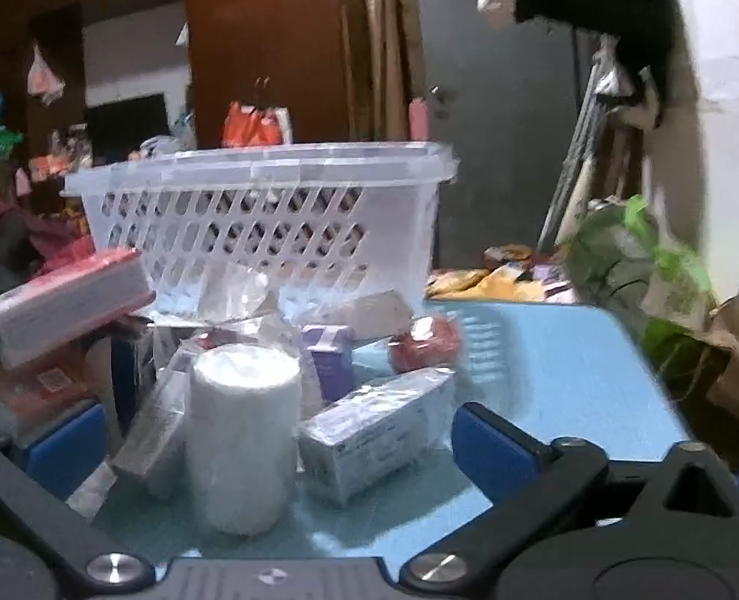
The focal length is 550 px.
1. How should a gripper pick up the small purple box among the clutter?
Clear the items in front of it first, then grip it gently by its opposite sides so the box isn't crushed.
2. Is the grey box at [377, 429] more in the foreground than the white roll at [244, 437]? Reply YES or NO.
NO.
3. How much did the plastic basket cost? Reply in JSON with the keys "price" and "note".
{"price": null, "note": "The price of the basket can't be told from the photo."}
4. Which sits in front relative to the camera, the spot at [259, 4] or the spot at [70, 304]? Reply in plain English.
The spot at [70, 304] sits closer.
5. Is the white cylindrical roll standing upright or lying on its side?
The white roll is standing upright on the table.
